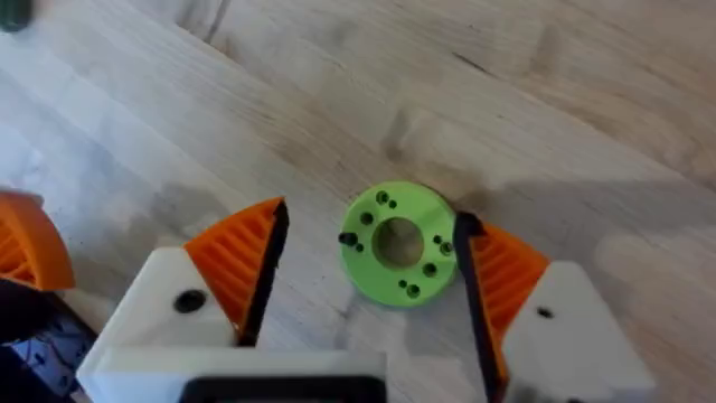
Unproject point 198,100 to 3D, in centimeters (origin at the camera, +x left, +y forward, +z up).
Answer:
(14.4, 36.1, 8.4)

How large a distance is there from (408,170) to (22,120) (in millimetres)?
406

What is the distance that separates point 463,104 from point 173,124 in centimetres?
25.3

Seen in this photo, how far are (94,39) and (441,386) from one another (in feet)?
1.449

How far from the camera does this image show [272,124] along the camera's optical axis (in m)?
0.339

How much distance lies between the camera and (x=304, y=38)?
33.3 centimetres

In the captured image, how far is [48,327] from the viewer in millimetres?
372

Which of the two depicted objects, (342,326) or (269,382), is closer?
(269,382)

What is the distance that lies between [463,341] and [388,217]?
104 mm

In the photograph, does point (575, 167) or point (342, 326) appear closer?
point (575, 167)

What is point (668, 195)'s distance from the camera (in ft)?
0.850

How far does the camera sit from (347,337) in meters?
0.318

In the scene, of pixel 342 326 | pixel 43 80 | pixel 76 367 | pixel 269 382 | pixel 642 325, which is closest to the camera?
pixel 269 382

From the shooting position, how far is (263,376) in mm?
112

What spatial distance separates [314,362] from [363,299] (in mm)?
203

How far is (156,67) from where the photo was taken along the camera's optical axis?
0.375 m

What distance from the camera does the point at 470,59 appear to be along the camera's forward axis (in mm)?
296

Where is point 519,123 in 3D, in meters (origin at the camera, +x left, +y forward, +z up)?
(-0.109, 0.285, 0.050)

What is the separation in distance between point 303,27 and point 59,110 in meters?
0.269

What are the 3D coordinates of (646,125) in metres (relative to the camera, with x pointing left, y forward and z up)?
(-0.183, 0.263, 0.045)

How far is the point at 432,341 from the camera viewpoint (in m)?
0.299

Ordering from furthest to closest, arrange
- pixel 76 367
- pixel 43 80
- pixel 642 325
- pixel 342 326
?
pixel 43 80, pixel 76 367, pixel 342 326, pixel 642 325

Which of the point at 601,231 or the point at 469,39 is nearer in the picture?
the point at 601,231
